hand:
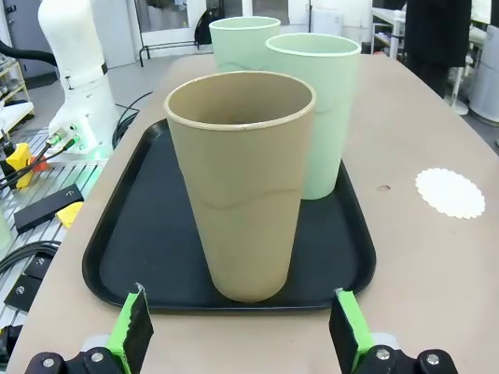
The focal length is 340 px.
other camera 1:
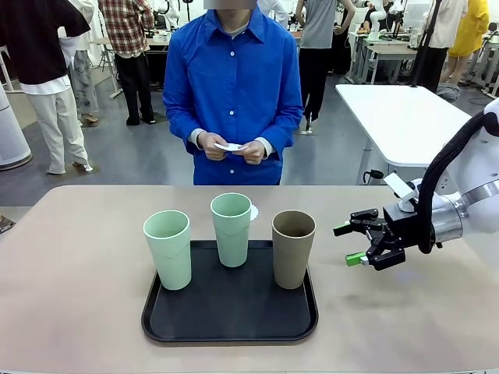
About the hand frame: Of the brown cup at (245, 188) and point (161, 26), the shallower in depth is the brown cup at (245, 188).
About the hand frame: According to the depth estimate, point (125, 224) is 333 mm from the camera.
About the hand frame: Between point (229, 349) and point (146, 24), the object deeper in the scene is point (146, 24).
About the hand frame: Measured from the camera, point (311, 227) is 322 mm away.
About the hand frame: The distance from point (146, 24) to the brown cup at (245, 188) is 4200 mm.
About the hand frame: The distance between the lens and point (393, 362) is 86 mm.
